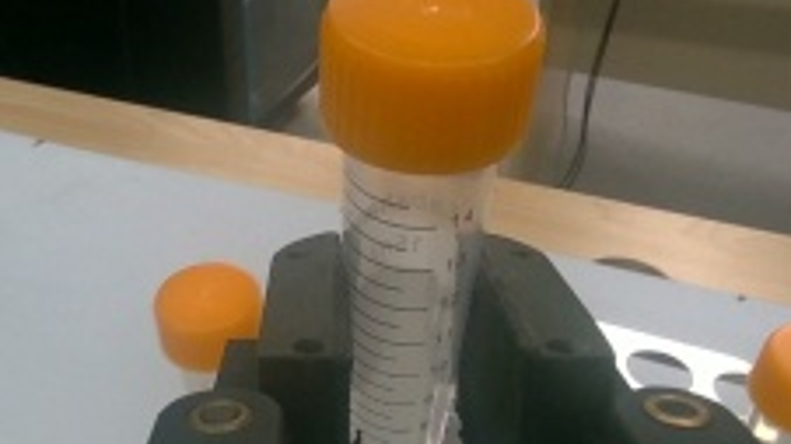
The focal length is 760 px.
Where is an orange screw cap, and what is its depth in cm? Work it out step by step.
Location: (208, 298)
Endpoints: (208, 263), (208, 368)
Size in pixels = 368 - 263 = 105 px
Actual size ≈ 2.1 cm
Depth = focal length · actual size / size in pixels = 760 · 2.1 / 105 = 15.2 cm
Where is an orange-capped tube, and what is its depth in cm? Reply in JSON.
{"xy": [428, 29], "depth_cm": 6.1}
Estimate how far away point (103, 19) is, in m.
1.33
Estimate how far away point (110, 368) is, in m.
0.31
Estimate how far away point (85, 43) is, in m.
1.33
